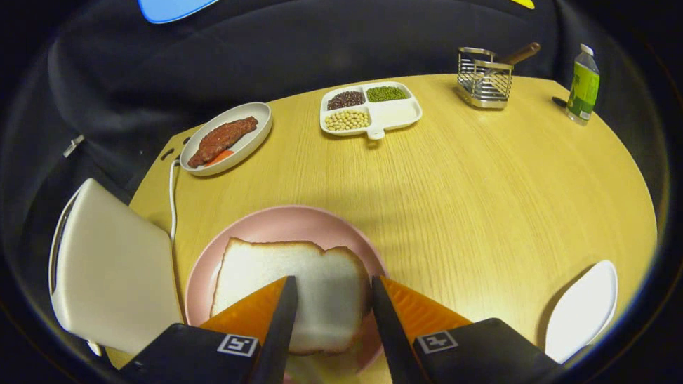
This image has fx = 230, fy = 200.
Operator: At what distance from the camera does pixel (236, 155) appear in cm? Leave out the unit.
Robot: 32.2
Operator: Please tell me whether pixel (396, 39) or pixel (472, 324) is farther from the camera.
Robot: pixel (396, 39)
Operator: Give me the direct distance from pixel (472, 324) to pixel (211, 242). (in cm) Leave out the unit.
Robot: 23.4
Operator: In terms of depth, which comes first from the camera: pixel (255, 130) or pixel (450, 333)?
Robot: pixel (450, 333)
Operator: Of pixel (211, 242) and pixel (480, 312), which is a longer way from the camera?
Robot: pixel (211, 242)
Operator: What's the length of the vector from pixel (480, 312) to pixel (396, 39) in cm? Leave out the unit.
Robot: 54.9
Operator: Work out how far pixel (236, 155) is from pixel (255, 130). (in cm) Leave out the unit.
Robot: 10.0
